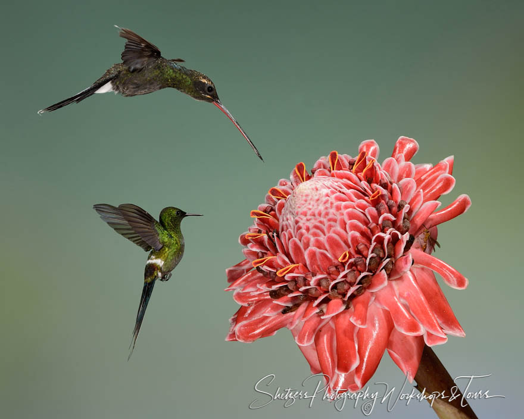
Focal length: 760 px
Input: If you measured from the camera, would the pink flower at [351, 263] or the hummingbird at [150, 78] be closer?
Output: The pink flower.
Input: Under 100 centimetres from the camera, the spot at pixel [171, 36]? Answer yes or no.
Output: Yes.
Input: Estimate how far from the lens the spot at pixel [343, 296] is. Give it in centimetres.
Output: 37.0 centimetres.
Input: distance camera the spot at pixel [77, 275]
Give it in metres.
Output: 0.584 metres.
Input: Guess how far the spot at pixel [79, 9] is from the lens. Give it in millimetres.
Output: 597 millimetres.
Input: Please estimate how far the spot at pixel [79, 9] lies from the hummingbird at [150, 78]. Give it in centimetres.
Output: 15.0 centimetres.
